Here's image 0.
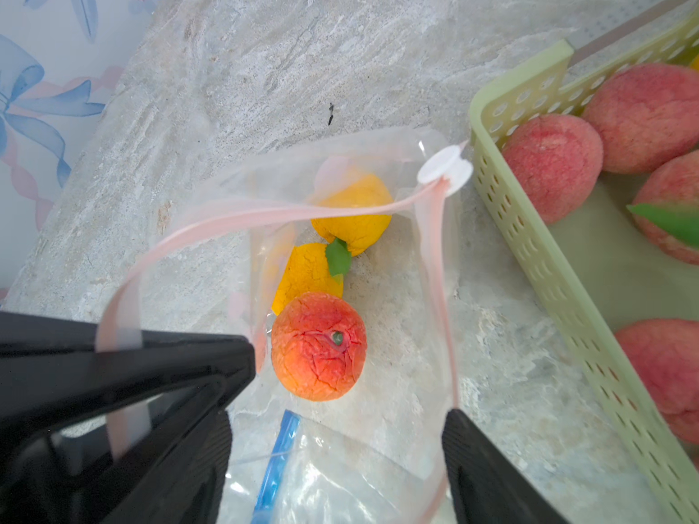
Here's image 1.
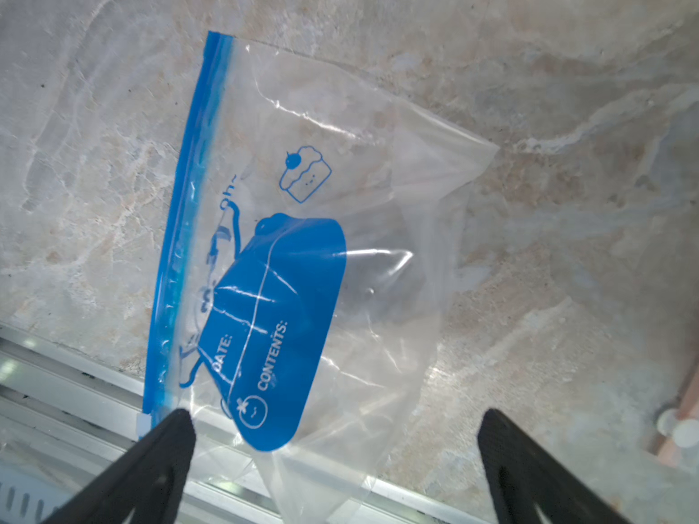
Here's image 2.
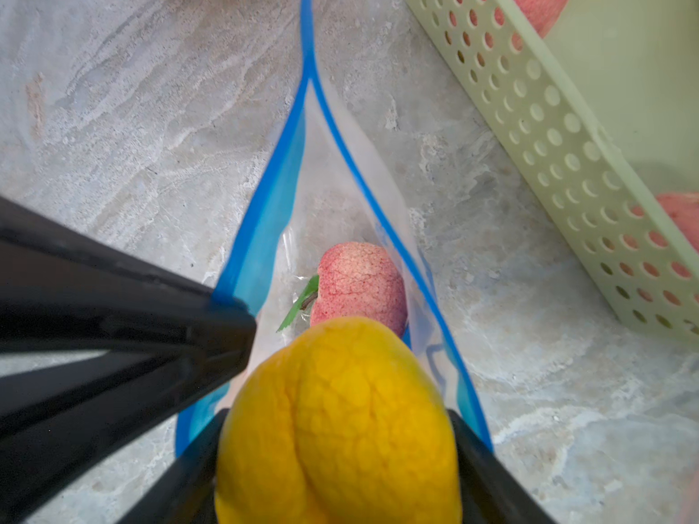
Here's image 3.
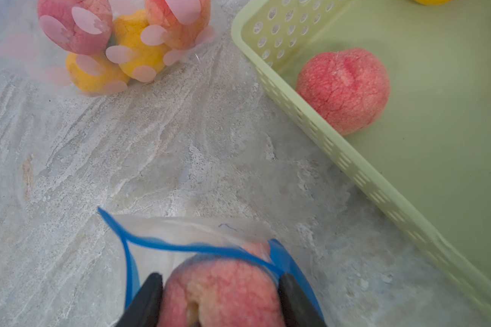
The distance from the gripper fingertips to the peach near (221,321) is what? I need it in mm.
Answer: 15 mm
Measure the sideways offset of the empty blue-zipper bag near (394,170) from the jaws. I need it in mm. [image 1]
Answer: 29 mm right
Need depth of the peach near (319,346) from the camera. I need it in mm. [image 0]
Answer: 176 mm
